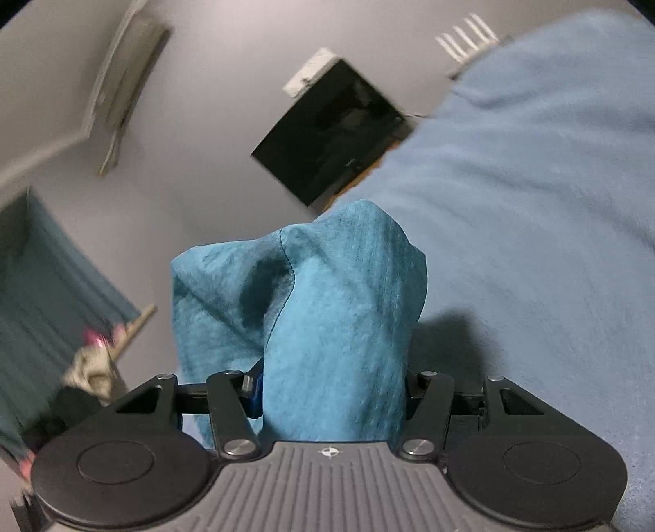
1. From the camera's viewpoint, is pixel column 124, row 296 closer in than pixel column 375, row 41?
No
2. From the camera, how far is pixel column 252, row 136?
Pixel column 252, row 136 sits about 1.83 m away.
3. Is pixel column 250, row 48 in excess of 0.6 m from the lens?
Yes
